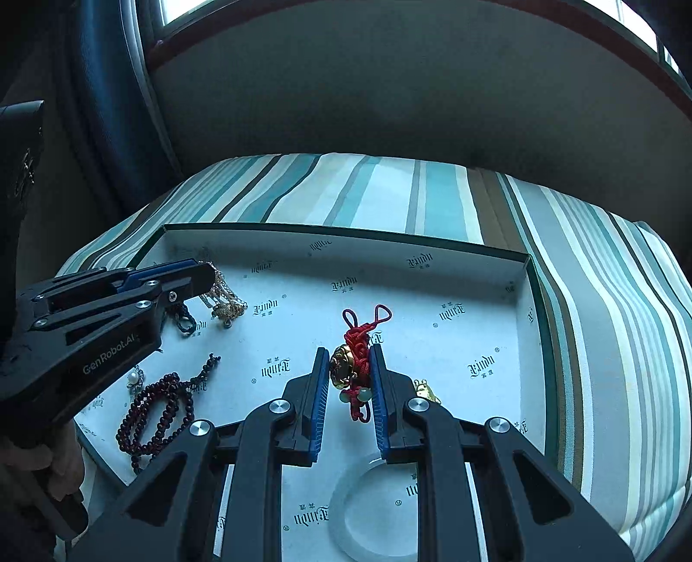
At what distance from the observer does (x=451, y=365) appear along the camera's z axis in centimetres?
14.4

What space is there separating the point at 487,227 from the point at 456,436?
23.3cm

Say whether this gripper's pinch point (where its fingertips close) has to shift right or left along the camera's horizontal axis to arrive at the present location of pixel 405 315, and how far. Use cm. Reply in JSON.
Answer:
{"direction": "right", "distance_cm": 3.6}

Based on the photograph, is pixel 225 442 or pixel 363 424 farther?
pixel 363 424

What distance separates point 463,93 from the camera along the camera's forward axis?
402 millimetres

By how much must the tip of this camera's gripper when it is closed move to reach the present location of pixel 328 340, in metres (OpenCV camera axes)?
(-0.014, -0.005, 0.035)

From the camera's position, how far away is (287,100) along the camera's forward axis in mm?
511

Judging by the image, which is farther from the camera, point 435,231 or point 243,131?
point 243,131

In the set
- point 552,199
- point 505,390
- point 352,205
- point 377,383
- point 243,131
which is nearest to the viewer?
point 377,383

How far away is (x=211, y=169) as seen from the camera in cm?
42.8

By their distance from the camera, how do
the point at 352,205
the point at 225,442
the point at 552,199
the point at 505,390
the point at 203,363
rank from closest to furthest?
the point at 225,442 < the point at 505,390 < the point at 203,363 < the point at 352,205 < the point at 552,199

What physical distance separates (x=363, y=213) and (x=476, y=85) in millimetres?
450

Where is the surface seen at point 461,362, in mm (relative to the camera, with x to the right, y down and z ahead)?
(68, 44, 145)

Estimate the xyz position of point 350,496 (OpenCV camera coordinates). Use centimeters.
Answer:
(0.1, 10.1, 10.0)

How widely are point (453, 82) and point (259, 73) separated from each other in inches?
17.79

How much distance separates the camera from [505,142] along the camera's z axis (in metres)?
0.45

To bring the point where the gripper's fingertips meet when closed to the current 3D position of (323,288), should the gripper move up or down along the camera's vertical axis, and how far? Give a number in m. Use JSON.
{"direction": "up", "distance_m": 0.037}

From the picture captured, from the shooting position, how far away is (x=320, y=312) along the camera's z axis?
178 mm

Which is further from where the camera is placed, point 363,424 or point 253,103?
point 253,103

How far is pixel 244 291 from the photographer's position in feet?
0.65

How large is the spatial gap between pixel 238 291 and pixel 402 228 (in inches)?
5.92

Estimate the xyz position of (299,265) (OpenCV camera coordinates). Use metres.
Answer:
(-0.039, -0.019, 0.205)

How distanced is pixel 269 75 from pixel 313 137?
20.9 cm

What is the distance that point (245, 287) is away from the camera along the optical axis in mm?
199

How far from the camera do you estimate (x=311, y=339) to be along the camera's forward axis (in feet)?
0.54

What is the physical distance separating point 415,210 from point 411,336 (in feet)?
0.46

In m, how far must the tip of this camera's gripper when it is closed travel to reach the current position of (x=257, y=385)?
0.06
